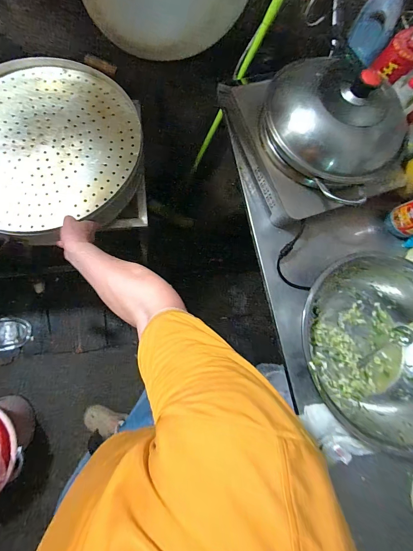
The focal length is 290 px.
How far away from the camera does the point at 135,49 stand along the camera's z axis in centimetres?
68.9

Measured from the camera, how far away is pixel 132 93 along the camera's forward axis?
792 millimetres

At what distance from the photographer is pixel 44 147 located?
0.638 m

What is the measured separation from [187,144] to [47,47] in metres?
0.592

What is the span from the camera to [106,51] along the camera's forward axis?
2.159ft

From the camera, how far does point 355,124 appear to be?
1.948 ft

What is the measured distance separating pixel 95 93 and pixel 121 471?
814 mm

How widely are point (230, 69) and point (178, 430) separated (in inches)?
36.53

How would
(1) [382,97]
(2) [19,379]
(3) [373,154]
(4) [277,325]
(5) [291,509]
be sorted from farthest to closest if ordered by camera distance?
(2) [19,379] > (4) [277,325] > (3) [373,154] > (1) [382,97] > (5) [291,509]

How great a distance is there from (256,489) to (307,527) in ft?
0.116

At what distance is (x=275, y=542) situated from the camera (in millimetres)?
215

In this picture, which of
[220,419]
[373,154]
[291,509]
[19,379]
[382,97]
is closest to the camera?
[291,509]

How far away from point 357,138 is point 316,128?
0.087 m

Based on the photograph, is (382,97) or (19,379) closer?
(382,97)

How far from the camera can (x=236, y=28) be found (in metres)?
0.680

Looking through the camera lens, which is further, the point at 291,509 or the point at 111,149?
the point at 111,149

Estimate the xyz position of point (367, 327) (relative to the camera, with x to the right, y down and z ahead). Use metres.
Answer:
(0.393, 0.107, 0.793)

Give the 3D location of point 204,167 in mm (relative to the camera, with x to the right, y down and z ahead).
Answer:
(-15, -469, 1127)

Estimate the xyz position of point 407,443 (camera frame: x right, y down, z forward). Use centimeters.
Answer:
(37.9, 30.1, 66.8)

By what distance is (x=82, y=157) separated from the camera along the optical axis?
2.153 ft

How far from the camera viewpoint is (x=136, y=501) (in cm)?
26.1

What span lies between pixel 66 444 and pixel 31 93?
4.606 ft

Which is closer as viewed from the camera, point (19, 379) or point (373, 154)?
point (373, 154)
